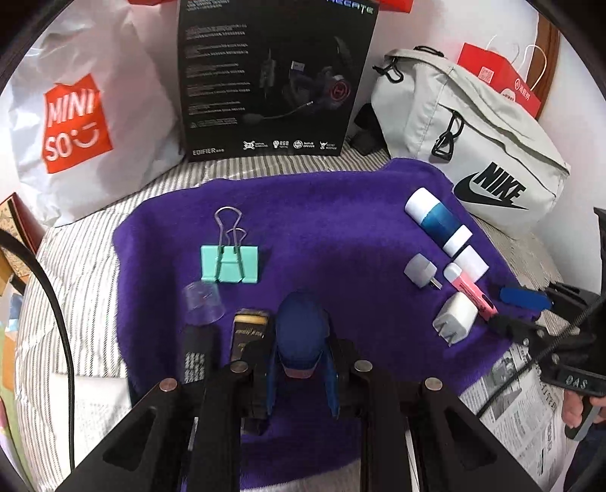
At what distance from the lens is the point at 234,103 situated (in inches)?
8.17

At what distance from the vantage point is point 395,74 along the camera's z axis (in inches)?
8.83

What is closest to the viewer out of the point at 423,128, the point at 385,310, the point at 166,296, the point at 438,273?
the point at 166,296

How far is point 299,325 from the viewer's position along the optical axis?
0.094 metres

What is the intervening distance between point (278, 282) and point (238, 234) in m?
0.057

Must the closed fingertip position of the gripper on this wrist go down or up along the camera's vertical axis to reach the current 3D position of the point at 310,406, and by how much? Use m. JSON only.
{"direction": "down", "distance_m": 0.053}

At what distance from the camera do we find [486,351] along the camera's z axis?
14.9 centimetres

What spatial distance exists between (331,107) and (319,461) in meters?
0.340

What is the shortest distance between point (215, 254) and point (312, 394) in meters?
0.114

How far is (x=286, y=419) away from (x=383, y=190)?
22.5 cm

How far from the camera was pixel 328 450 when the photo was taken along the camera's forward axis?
0.351 ft

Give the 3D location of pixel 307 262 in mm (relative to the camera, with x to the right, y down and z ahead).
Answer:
(6, 0, 184)

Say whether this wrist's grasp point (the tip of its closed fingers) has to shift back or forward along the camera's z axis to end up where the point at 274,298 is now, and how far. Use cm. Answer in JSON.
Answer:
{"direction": "forward", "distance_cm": 3.2}

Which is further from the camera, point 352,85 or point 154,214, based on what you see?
point 352,85

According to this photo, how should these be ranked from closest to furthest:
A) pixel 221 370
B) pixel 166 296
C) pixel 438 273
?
pixel 221 370 < pixel 166 296 < pixel 438 273

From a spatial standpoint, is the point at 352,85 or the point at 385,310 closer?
the point at 385,310

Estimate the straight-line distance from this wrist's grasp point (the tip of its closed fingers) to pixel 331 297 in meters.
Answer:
0.046

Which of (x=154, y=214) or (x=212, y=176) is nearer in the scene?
(x=154, y=214)

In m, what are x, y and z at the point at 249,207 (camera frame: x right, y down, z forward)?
(-0.043, -0.047, 0.192)

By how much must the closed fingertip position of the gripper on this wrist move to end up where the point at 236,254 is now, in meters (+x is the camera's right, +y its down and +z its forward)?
(-0.044, -0.041, 0.028)

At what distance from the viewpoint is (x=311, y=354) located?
3.57 inches

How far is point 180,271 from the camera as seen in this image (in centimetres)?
16.2

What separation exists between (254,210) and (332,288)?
0.093 metres

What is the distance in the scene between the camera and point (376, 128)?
1.025 ft

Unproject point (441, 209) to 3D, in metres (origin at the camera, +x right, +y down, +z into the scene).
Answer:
(0.145, -0.054, 0.202)

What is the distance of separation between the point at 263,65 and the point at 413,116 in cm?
18.6

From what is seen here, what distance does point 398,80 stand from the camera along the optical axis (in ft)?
0.727
